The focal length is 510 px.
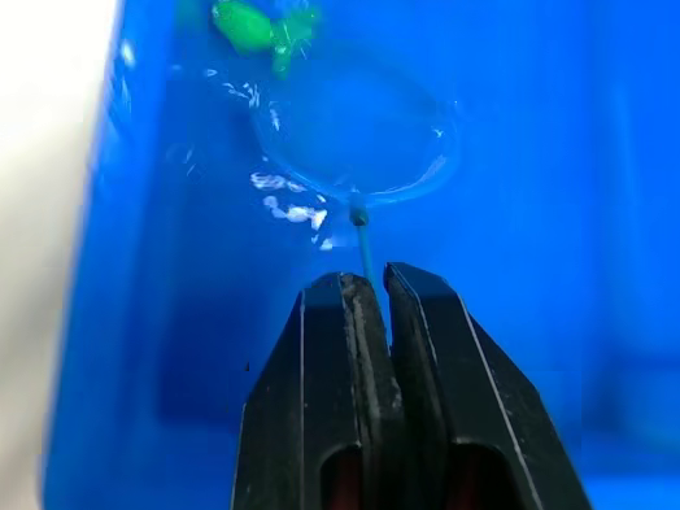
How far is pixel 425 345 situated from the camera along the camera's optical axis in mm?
67

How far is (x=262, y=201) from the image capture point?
0.156 m

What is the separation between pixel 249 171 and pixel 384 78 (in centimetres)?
6.2

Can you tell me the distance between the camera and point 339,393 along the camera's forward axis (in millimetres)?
60

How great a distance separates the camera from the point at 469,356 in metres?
0.066

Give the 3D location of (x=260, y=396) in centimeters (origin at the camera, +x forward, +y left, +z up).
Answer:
(6.2, 1.0, -1.7)

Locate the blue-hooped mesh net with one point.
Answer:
[356,136]

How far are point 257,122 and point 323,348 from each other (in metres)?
0.114

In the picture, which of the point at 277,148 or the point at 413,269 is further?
the point at 277,148

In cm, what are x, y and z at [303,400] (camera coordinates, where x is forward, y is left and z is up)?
(6.0, 0.4, -1.7)

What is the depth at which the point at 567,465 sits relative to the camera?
0.184 feet

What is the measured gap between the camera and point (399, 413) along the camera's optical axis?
0.062 metres

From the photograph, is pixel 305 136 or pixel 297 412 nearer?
pixel 297 412

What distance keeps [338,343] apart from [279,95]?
12.2 centimetres

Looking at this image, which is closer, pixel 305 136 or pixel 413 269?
pixel 413 269

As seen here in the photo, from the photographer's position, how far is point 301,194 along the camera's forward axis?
16.1 cm

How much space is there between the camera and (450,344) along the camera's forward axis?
0.221 ft

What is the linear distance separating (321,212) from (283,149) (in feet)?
0.080
